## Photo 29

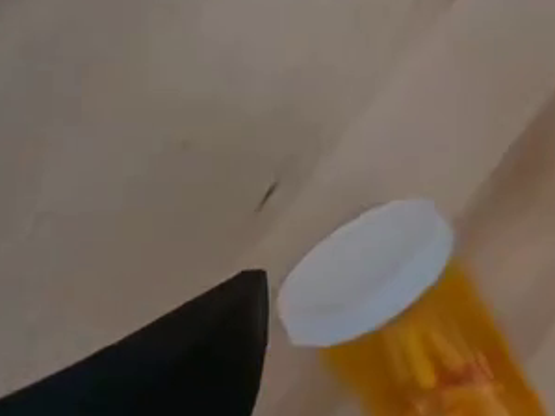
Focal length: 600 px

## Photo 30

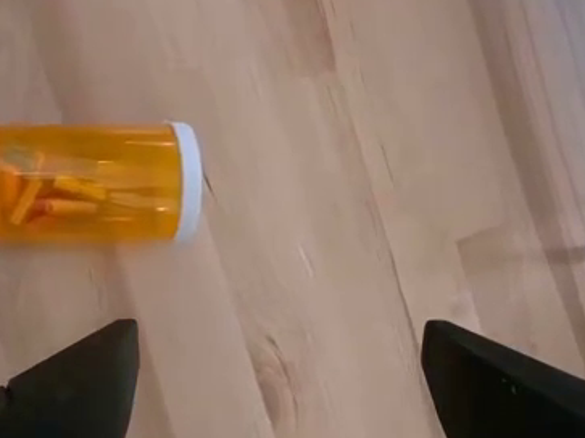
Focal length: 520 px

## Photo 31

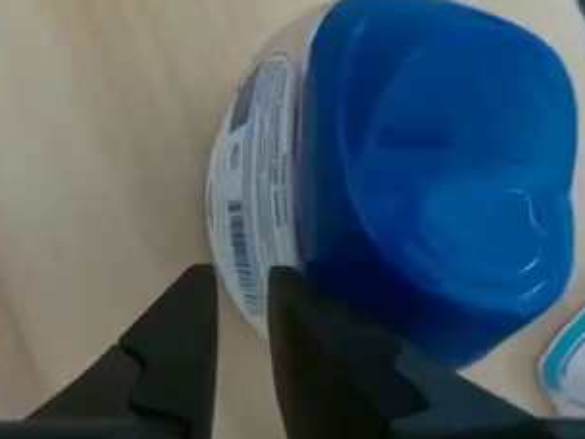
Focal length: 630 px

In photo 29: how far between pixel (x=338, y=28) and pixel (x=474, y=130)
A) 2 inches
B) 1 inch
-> A) 2 inches
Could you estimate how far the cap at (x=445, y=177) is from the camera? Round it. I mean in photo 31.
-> 4 inches
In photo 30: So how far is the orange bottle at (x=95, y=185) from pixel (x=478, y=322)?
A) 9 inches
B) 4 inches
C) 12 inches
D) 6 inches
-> A) 9 inches
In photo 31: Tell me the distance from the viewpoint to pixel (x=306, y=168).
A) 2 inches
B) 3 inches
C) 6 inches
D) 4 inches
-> D) 4 inches
